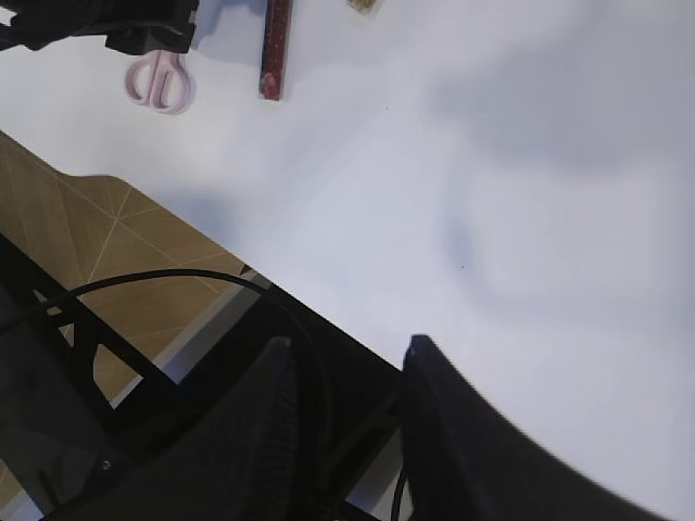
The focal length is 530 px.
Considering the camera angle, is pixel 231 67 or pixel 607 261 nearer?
pixel 607 261

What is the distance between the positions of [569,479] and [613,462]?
11.57 inches

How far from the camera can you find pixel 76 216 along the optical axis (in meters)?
1.385

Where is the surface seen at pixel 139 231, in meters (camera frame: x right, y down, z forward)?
(-0.520, -0.021, 1.325)

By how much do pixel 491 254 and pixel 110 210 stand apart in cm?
123.3

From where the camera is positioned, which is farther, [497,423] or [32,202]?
[32,202]

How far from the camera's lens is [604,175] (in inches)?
11.88

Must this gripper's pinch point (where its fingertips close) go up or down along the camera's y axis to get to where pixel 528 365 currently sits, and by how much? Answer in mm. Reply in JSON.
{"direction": "down", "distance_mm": 50}

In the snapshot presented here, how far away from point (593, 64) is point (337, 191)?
167mm

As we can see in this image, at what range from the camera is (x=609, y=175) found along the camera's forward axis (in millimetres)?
301

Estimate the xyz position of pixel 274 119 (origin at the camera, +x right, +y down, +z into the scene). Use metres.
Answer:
(-0.052, -0.082, 0.365)

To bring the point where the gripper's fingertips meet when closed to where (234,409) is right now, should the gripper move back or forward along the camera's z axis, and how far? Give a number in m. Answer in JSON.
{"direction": "back", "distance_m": 0.035}

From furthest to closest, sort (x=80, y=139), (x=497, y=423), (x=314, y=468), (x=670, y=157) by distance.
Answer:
(x=314, y=468)
(x=80, y=139)
(x=670, y=157)
(x=497, y=423)

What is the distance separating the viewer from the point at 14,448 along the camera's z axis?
0.501 m

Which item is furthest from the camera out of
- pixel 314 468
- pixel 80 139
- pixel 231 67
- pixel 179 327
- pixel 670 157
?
pixel 179 327

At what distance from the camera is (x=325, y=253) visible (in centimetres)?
36.1

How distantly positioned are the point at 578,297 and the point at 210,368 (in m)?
0.502

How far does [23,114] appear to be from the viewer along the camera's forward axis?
0.438 metres

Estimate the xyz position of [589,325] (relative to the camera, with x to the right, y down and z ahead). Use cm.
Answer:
(13.9, 4.9, 31.1)

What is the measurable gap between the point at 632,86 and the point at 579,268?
10.4 cm

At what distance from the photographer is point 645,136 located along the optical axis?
11.57 inches

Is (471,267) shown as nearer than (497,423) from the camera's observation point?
No

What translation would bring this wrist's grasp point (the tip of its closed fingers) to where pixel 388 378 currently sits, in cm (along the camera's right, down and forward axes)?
(5.4, 16.4, 61.0)

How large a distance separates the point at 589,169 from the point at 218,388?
1.716 ft

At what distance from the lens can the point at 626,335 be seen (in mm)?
305

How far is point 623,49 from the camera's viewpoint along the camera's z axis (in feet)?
0.963

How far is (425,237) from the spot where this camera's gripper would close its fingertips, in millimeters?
224
